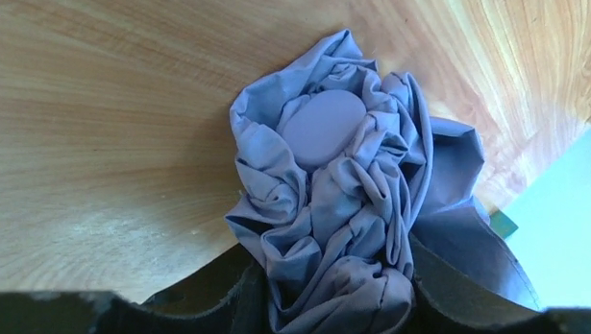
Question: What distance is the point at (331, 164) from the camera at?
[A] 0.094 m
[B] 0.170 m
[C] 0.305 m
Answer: [A]

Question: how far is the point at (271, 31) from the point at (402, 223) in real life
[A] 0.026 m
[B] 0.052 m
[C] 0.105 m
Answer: [B]

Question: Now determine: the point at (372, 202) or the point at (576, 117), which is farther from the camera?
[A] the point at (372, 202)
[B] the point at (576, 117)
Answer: [B]

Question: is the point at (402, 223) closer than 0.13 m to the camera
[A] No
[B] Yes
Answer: [B]

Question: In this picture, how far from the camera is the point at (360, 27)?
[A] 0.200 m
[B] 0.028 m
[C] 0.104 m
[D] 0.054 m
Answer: [C]

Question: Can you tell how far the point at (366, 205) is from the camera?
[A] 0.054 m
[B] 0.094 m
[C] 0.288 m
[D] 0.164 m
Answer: [B]

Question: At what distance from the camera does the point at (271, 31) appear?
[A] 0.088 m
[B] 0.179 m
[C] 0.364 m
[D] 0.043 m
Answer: [A]

